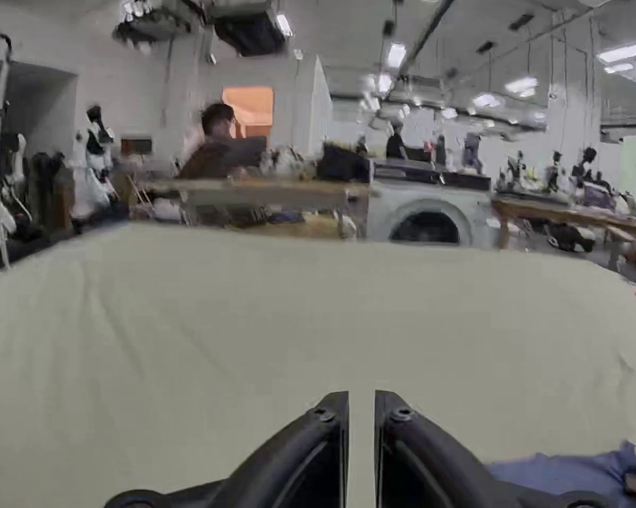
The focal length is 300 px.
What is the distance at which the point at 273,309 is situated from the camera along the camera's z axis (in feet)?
1.699

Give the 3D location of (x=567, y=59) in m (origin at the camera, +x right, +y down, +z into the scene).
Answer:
(5.128, -4.292, 3.987)

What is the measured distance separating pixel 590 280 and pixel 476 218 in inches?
25.44

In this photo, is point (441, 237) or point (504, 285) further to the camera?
point (441, 237)

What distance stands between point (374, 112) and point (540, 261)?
7.835 m

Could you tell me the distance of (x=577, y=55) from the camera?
3.859 meters

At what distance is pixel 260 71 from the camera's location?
5497 mm

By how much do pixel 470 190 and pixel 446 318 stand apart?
0.974 meters

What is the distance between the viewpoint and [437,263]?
0.815 metres

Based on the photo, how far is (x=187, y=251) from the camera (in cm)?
83.3

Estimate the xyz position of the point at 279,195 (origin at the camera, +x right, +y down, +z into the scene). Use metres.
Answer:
(-0.167, -0.254, 1.286)

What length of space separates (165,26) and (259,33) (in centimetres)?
178.5

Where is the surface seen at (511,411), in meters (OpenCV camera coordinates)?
(0.220, 0.185, 0.268)

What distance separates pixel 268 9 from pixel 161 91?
8.521 feet

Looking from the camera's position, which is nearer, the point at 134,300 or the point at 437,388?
the point at 437,388

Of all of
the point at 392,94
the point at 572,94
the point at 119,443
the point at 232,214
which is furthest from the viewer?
the point at 392,94

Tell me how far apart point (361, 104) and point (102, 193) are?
685.6 centimetres

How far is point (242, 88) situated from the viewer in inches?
220.79

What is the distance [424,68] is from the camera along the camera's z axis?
7.081 meters

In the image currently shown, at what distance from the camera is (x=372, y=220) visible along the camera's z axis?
1.327 meters

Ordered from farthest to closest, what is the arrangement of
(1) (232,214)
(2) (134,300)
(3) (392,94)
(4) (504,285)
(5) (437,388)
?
(3) (392,94) > (1) (232,214) > (4) (504,285) > (2) (134,300) > (5) (437,388)

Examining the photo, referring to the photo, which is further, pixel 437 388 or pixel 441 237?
pixel 441 237

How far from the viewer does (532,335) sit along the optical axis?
1.394ft
